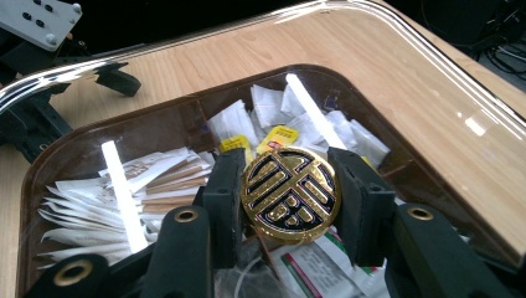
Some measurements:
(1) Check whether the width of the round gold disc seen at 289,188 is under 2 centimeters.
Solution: Nope.
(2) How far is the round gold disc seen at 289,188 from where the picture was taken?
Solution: Its depth is about 8.9 centimeters.
